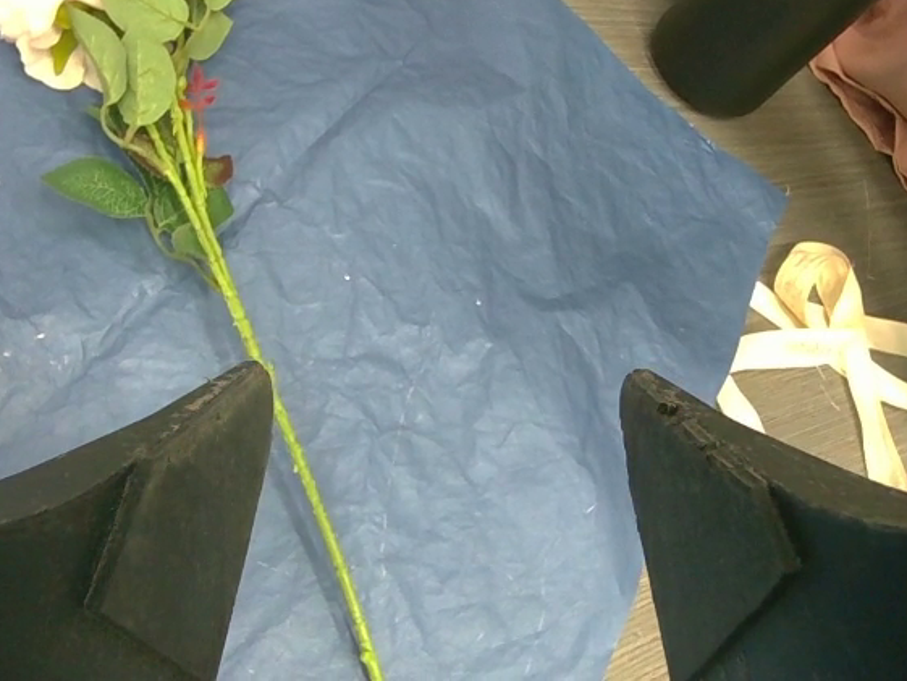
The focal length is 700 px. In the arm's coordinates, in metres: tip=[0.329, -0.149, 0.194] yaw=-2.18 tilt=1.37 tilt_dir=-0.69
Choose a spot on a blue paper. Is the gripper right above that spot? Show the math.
Blue paper: at (497, 235)
Where the gripper would land: (289, 518)
Offset right in the picture ≈ 0.097 m
Offset up in the picture ≈ 0.159 m
Picture right, in the arm's axes = (cos(yaw), sin(yaw)) = (cos(-2.18), sin(-2.18)) = (-0.572, -0.820)
Picture up, in the arm's axes = (-sin(yaw), cos(yaw)) = (0.820, -0.572)
Move = offset right × picture right + offset up × picture up = 0.097 × (-0.572, -0.820) + 0.159 × (0.820, -0.572) = (0.075, -0.170) m
Target = tip + move = (0.329, -0.149) + (0.075, -0.170) = (0.404, -0.319) m
Length of the move = √(0.075² + (-0.170)²) = 0.186 m
Lined up (within 0.02 m)? 0.186 ≥ 0.02, so no
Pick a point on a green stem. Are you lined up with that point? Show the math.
Green stem: at (196, 203)
Where the gripper would land: (289, 518)
Offset right in the picture ≈ -0.060 m
Offset up in the picture ≈ 0.124 m
Picture right, in the arm's axes = (cos(yaw), sin(yaw)) = (cos(-2.18), sin(-2.18)) = (-0.572, -0.820)
Picture up, in the arm's axes = (-sin(yaw), cos(yaw)) = (0.820, -0.572)
Move = offset right × picture right + offset up × picture up = -0.060 × (-0.572, -0.820) + 0.124 × (0.820, -0.572) = (0.136, -0.022) m
Target = tip + move = (0.329, -0.149) + (0.136, -0.022) = (0.465, -0.171) m
Length of the move = √(0.136² + (-0.022)²) = 0.138 m
Lined up (within 0.02 m)? 0.138 ≥ 0.02, so no
